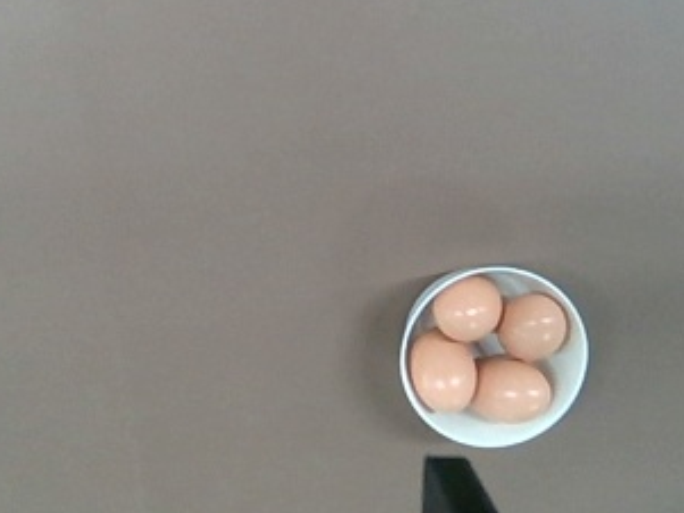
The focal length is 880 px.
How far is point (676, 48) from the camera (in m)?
0.573
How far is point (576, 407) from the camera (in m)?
0.601
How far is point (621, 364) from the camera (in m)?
0.598
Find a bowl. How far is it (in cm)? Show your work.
Position in the image: (566, 368)
Edges: (494, 266), (494, 446)
Span in pixels = 446 - 266 = 180 px
Real span: about 11.5 cm
Depth = focal length * real span / span in pixels = 880 * 11.5 / 180 = 56.2 cm
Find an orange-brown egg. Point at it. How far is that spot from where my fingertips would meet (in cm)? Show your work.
Where the fingertips would meet: at (172, 475), depth: about 16.4 cm
Orange-brown egg: at (514, 391), depth: about 55.4 cm
Forward = object depth - fingertip depth = 55.4 - 16.4 = 39.0 cm
Right of the fingertips: about 19.0 cm
Down from the fingertips: about 8.9 cm
Total distance = sqrt(forward^2 + right^2 + down^2) = sqrt(39.0^2 + 19.0^2 + 8.9^2) = 44.3 cm
